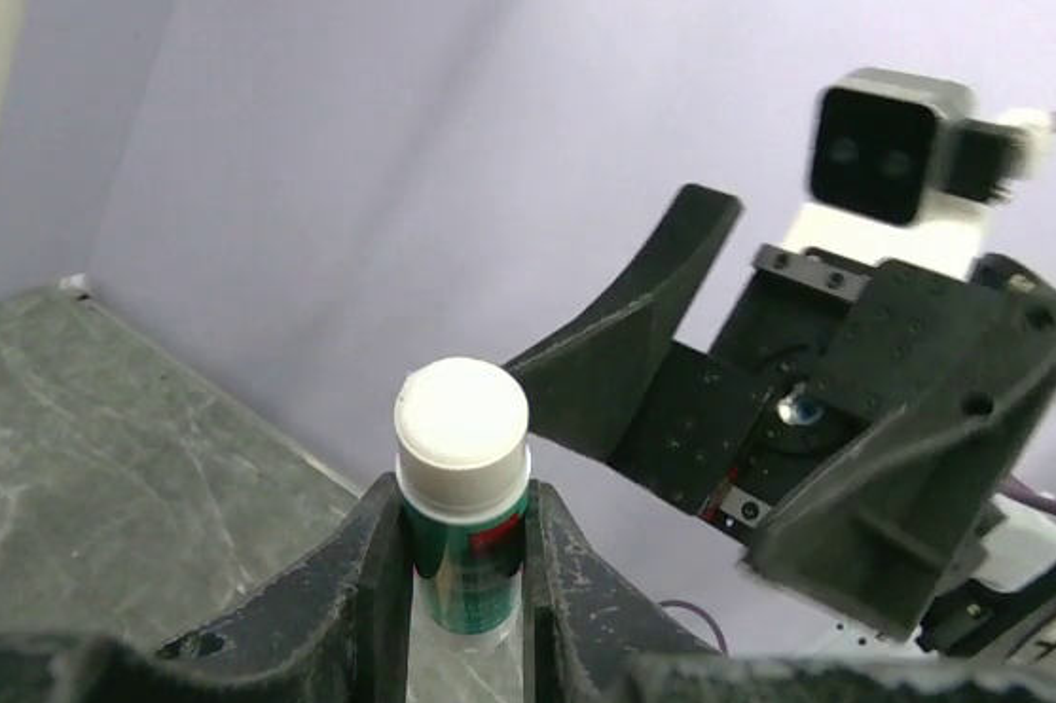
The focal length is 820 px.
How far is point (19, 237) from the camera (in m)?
0.806
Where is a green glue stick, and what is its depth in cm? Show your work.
Location: (459, 448)
Edge pixels: (405, 506), (525, 501)
Size in pixels = √((525 - 405)² + (506 - 501)²) = 120 px
True size ≈ 1.7 cm
Depth = focal length × true size / size in pixels = 820 × 1.7 / 120 = 11.6 cm
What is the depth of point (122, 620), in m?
0.624
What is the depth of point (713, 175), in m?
0.731
